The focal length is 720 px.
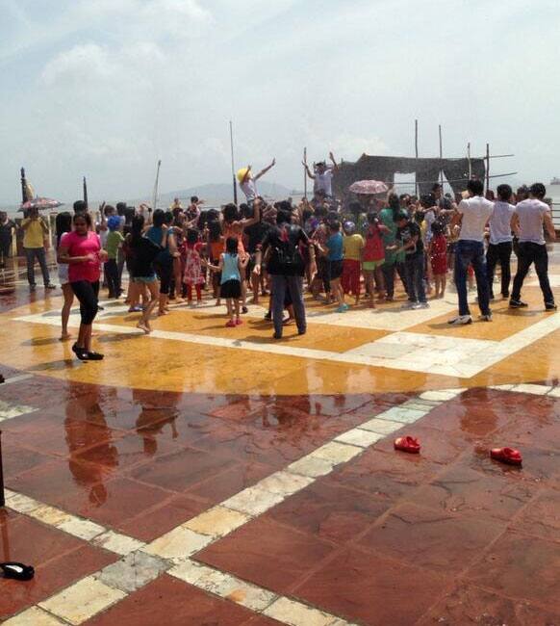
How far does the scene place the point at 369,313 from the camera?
35.0ft

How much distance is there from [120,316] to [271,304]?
283 cm

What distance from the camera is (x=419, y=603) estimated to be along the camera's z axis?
3.25 meters

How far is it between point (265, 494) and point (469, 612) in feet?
5.18

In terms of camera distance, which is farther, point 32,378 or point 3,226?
point 3,226

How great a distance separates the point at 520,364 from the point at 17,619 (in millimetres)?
5567

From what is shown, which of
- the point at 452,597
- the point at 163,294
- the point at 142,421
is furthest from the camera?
the point at 163,294

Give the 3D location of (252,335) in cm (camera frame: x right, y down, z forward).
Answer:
(-36, 29, 940)

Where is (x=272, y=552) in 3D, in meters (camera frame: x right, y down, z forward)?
(-0.04, 1.24, 3.74)

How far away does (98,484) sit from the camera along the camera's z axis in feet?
15.4

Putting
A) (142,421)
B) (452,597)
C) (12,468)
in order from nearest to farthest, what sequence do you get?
1. (452,597)
2. (12,468)
3. (142,421)

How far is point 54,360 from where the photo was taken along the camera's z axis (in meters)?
8.39

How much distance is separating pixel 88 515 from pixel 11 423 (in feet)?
7.06

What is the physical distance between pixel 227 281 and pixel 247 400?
3603 millimetres

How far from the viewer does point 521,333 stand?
28.8 ft

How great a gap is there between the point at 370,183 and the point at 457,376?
11.0m

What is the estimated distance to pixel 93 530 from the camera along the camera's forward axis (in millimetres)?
4059

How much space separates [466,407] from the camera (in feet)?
19.7

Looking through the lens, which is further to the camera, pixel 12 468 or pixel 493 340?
pixel 493 340

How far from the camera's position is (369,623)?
10.2ft

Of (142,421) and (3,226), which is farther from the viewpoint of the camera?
(3,226)

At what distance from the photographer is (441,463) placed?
484 cm

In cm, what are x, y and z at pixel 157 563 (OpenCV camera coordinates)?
(-62, 127, 365)
